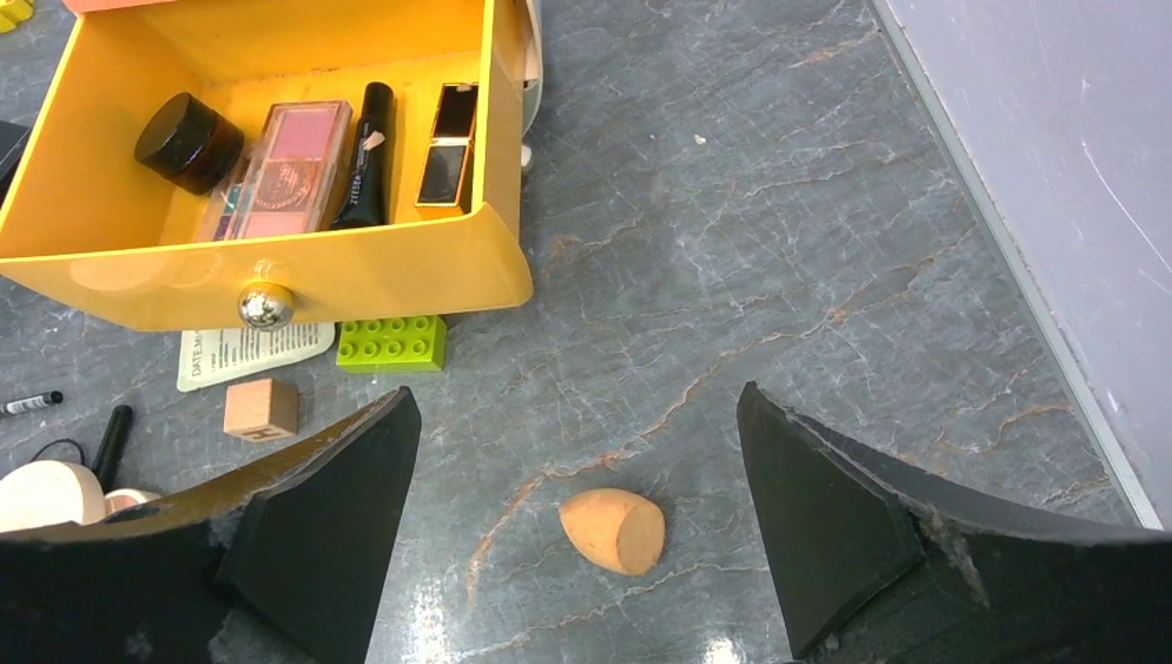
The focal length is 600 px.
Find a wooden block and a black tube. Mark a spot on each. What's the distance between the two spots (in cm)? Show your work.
Wooden block: pixel (261, 407), depth ≈ 35.6 cm
Black tube: pixel (115, 436), depth ≈ 39.0 cm
Offset across the image ≈ 11.8 cm
Depth offset = 39.0 − 35.6 = 3.4 cm
Straight-line distance = √(offset across the image² + depth offset²) = √(11.8² + 3.4²) = 12.3 cm
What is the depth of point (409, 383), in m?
0.38
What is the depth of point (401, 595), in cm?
33.1
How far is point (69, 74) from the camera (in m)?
0.28
